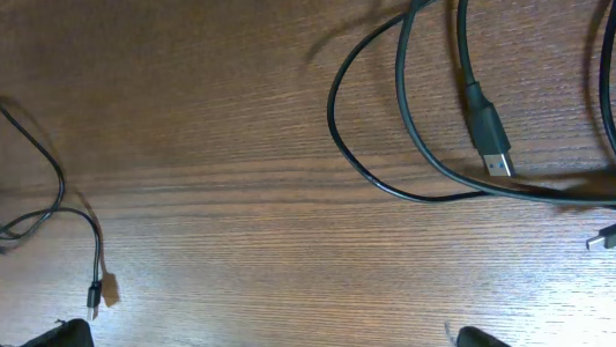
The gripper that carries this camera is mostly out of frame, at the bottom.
Q: Is the plug at column 483, row 119 beyond where the jaws end up after a 200 millimeters advance along their pointing direction? Return a boolean.
A: false
Q: L/R offset to the plug at column 483, row 119 from the tips? Roughly is fine. Reply in plain English.
A: Seen from the wrist camera, the plug at column 483, row 119 is offset from the fingertips by 102 millimeters right.
